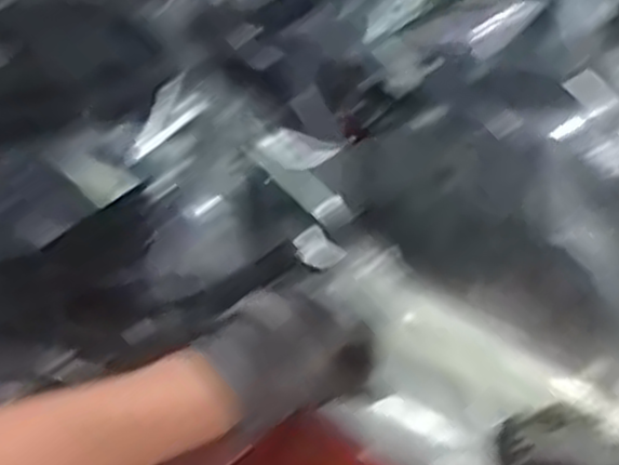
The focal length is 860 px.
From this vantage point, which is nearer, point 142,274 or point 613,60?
point 142,274

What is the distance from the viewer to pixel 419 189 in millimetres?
624

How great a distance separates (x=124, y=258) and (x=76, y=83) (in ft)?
0.47

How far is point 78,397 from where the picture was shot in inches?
17.35

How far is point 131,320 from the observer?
58.0cm

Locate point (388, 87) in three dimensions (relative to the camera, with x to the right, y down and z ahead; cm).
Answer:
(6.2, -11.3, 66.7)

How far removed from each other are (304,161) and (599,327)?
0.796 ft

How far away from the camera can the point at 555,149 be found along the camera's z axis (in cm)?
61.0

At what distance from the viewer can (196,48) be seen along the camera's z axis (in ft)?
2.16

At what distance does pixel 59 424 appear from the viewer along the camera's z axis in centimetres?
42.8

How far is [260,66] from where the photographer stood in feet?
2.19

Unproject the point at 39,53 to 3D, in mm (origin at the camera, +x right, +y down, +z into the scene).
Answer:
(-186, -126, 645)

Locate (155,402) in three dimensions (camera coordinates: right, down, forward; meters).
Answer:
(-0.075, 0.085, 0.451)

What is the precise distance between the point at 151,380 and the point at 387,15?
0.34 metres

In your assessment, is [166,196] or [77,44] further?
[77,44]

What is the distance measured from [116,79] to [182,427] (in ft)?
0.93

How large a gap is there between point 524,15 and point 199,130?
25.7 cm

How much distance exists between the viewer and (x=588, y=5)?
685mm

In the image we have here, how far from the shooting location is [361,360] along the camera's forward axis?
0.52 metres

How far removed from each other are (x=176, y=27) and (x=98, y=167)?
0.13 metres
